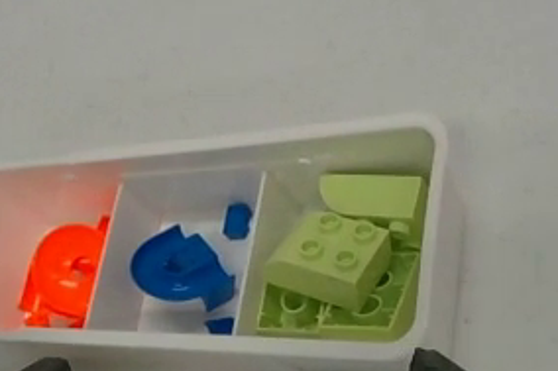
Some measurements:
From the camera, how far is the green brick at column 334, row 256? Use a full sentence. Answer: The distance from the camera to the green brick at column 334, row 256 is 12.0 inches.
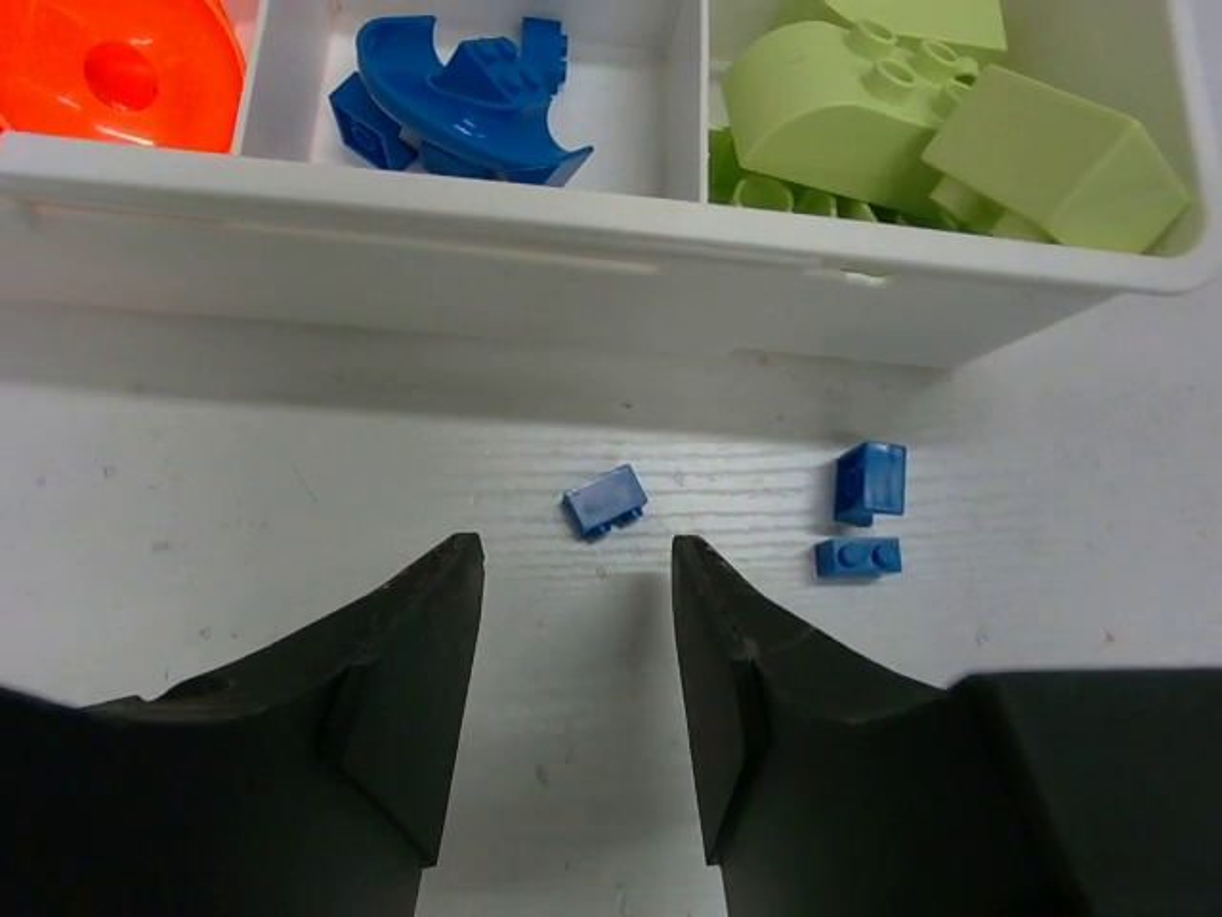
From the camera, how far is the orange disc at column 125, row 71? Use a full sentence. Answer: The distance from the camera to the orange disc at column 125, row 71 is 6.0 inches.
